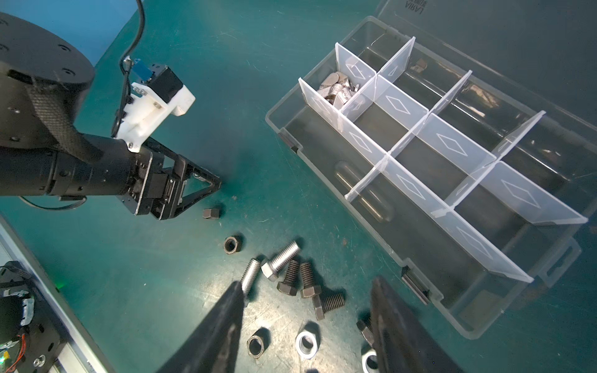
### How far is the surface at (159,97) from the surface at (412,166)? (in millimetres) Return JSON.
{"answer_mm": 301}

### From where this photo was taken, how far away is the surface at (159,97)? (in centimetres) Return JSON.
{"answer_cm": 22.1}

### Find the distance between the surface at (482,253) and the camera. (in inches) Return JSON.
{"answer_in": 7.9}

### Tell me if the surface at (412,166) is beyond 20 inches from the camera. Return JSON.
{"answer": false}

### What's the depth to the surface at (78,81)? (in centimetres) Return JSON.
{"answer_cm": 14.3}

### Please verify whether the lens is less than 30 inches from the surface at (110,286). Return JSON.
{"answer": true}

